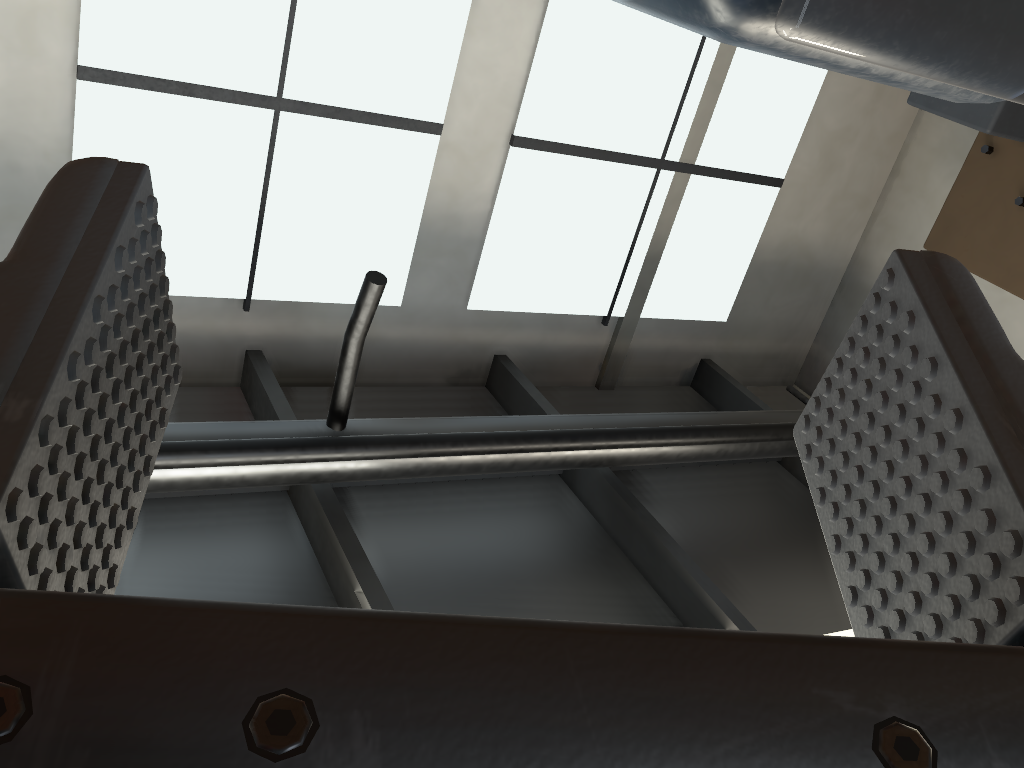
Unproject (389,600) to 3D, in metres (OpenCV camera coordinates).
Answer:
(-0.548, 0.969, 4.156)

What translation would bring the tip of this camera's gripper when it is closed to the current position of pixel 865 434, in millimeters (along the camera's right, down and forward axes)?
(47, 17, -4)

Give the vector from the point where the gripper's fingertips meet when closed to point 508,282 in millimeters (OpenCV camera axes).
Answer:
(-25, -690, 6277)

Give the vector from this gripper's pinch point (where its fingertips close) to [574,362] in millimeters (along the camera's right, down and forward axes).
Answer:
(481, -156, 7028)

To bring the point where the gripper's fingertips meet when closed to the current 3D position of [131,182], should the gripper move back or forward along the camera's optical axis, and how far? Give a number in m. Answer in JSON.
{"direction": "back", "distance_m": 0.023}

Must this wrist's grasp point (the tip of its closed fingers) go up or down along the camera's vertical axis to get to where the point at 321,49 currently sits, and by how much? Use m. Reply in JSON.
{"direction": "up", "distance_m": 1.804}

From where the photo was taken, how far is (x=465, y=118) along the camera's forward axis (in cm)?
569.6

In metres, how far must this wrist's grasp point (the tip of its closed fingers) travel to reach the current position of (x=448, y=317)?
6.306

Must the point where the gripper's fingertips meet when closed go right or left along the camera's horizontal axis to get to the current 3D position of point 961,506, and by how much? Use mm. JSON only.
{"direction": "right", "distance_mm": 49}

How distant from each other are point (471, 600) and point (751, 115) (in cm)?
404.0

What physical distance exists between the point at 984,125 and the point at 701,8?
4412 millimetres

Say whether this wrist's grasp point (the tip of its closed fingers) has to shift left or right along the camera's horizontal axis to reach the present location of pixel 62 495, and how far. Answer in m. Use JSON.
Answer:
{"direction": "left", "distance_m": 0.045}

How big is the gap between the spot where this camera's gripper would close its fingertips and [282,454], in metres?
4.239

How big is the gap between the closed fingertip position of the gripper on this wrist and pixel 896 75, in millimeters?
2827

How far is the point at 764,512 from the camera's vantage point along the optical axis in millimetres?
6329

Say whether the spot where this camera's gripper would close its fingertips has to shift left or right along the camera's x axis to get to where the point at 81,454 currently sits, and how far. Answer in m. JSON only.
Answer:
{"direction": "left", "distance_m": 0.045}

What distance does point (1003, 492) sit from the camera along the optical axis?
9.7 cm

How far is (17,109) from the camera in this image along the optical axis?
15.048 ft

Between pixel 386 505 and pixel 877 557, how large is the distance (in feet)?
17.133

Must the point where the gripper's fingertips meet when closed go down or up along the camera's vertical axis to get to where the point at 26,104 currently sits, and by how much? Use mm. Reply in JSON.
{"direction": "up", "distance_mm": 1372}
